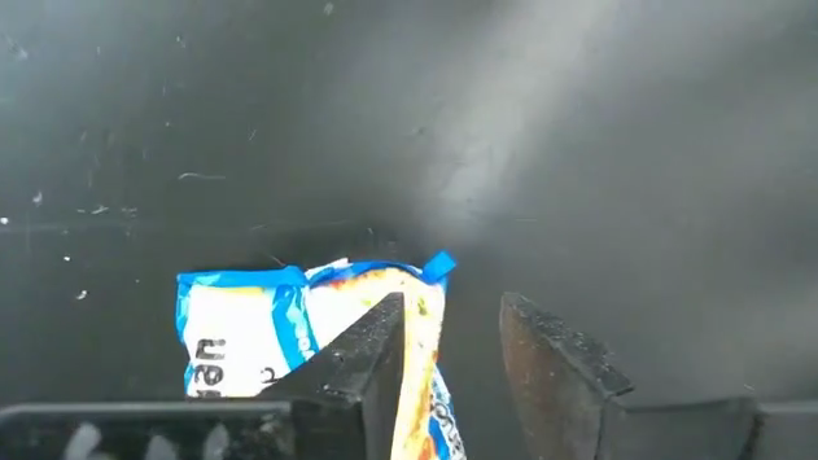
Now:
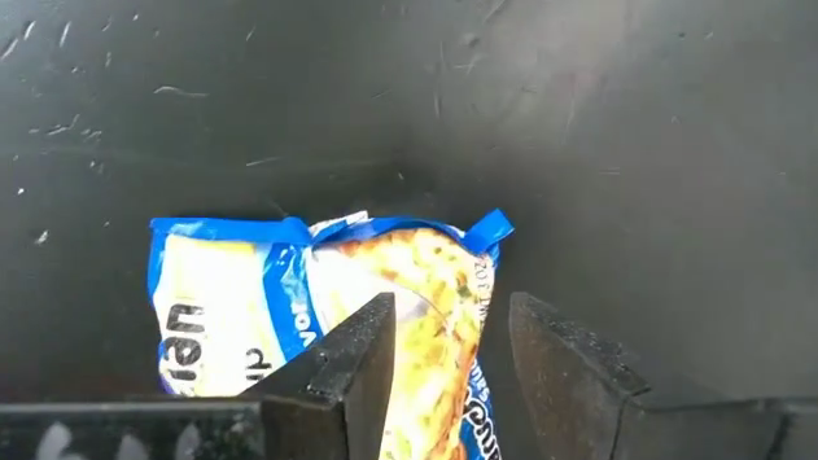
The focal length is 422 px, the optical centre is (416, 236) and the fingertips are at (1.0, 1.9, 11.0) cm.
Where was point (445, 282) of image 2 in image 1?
[409, 306]
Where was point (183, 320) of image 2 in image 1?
[208, 351]
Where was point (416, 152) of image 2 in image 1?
[380, 212]
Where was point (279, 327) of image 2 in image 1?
[286, 349]
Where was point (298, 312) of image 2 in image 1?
[301, 337]
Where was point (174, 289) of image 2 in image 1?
[199, 327]
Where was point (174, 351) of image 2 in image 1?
[202, 375]
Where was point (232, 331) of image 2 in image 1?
[249, 355]
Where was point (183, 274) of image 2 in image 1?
[206, 314]
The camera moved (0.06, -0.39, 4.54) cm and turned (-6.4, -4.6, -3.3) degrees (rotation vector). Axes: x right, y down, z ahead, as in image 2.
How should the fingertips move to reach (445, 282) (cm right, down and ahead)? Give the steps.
Match in image 1: (409, 306)
Lens distortion: small
Corrected for the turn = (409, 306) rotated by (6.4, 4.6, 3.3) degrees = (440, 259)
Shift in y = 259 − 282 = -23 px
Pixels from centre = 259 − 236 = 23 px
Depth = (focal length × move down − pixels from centre × move ahead) ÷ shift = (422 × (-0.39) − 23 × 4.54) ÷ (-23) = (-164.58 − 104.42) ÷ (-23) = -269 ÷ (-23) = 11.7 cm
Right of the camera = (x − centre x) × depth ÷ focal length = (445 − 416) × 11.7 ÷ 422 = 0.8 cm
Down from the camera = (y − centre y) × depth ÷ focal length = (282 − 236) × 11.7 ÷ 422 = 1.3 cm
Offset = (right, down, depth) − fingertips = (0.8, 1.3, 11.7) − (1.0, 1.9, 11.0) = (-0.2, -0.6, 0.7) cm
Between the fingers? maybe
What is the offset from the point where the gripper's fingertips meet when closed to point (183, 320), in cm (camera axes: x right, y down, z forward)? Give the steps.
Match in image 1: (208, 351)
Lens distortion: small
Corrected for the turn = (208, 351) rotated by (6.4, 4.6, 3.3) degrees = (248, 288)
Shift in x = 248 − 183 = 65 px
Pixels from centre = 248 − 416 = -168 px
Depth = (focal length × move right − pixels from centre × move ahead) ÷ shift = (422 × 0.06 − (-168) × 4.54) ÷ 65 = (25.32 − (-762.72)) ÷ 65 = 788.04 ÷ 65 = 12.1 cm
Right of the camera = (x − centre x) × depth ÷ focal length = (183 − 416) × 12.1 ÷ 422 = -6.7 cm
Down from the camera = (y − centre y) × depth ÷ focal length = (320 − 236) × 12.1 ÷ 422 = 2.4 cm
Offset = (right, down, depth) − fingertips = (-6.7, 2.4, 12.1) − (1.0, 1.9, 11.0) = (-7.7, 0.5, 1.1) cm
Between the fingers? no
